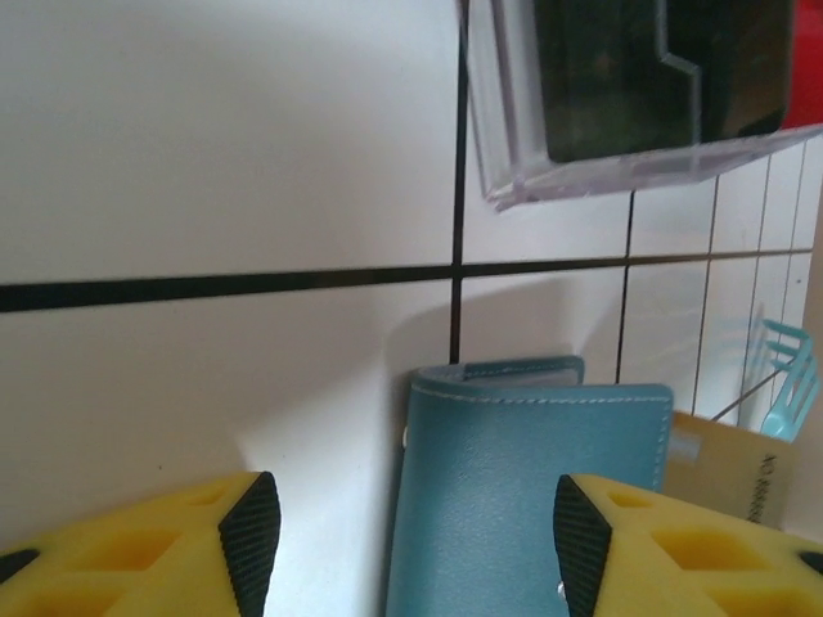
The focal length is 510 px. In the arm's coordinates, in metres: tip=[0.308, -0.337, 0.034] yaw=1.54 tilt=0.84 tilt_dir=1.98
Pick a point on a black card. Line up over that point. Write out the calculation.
Black card: pixel (643, 66)
Where the gripper would land: (336, 457)
Offset right in the picture: about 0.060 m
Offset up in the picture: about 0.087 m
Picture right, in the arm's axes = (cos(yaw), sin(yaw)) = (cos(1.54), sin(1.54)) = (0.031, 1.000)
Picture up, in the arm's axes = (-sin(yaw), cos(yaw)) = (-1.000, 0.031)
Move = offset right * picture right + offset up * picture up = 0.060 * (0.031, 1.000) + 0.087 * (-1.000, 0.031) = (-0.085, 0.063) m
New position = tip + move = (0.308, -0.337) + (-0.085, 0.063) = (0.223, -0.274) m
Length of the move = sqrt((-0.085)^2 + 0.063^2) = 0.106 m
Lined up before the move (within 0.02 m)? 0.106 >= 0.02, so no
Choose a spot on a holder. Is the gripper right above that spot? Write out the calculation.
Holder: pixel (515, 489)
Where the gripper would land: (336, 457)
Offset right in the picture: about 0.032 m
Offset up in the picture: about -0.010 m
Picture right, in the arm's axes = (cos(yaw), sin(yaw)) = (cos(1.54), sin(1.54)) = (0.031, 1.000)
Picture up, in the arm's axes = (-sin(yaw), cos(yaw)) = (-1.000, 0.031)
Move = offset right * picture right + offset up * picture up = 0.032 * (0.031, 1.000) + (-0.010) * (-1.000, 0.031) = (0.011, 0.032) m
New position = tip + move = (0.308, -0.337) + (0.011, 0.032) = (0.319, -0.305) m
Length of the move = sqrt(0.011^2 + 0.032^2) = 0.034 m
Lined up (within 0.02 m)? 0.034 >= 0.02, so no
